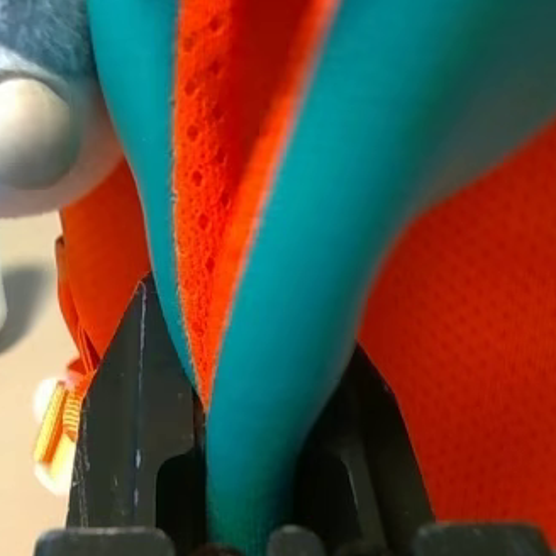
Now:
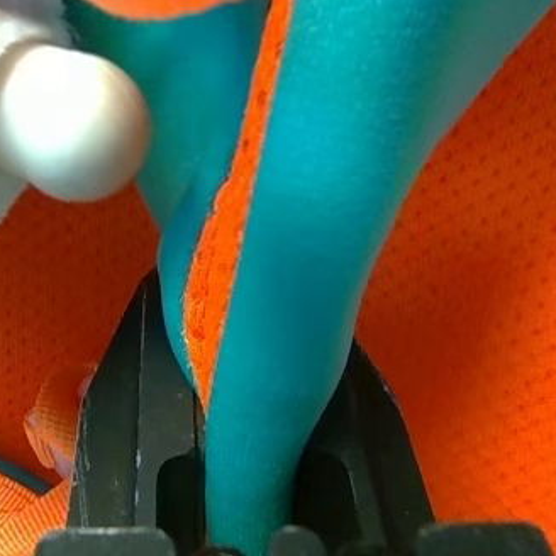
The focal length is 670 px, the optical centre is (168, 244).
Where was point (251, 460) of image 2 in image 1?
moved
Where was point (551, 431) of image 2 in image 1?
out of view
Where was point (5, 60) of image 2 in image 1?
moved
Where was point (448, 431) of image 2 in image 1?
out of view
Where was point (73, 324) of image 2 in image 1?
out of view
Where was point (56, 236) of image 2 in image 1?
out of view
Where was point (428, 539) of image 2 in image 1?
on the gripper
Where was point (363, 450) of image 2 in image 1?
on the gripper
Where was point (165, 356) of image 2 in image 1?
on the gripper
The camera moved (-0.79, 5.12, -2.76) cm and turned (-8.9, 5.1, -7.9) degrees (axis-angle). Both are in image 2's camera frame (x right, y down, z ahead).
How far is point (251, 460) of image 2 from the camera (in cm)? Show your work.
In image 1: it moved, so can't triangulate
Estimated depth ≈ 7.6 cm
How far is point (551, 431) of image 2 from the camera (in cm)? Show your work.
In image 1: out of view, so can't triangulate
Estimated depth ≈ 12.0 cm
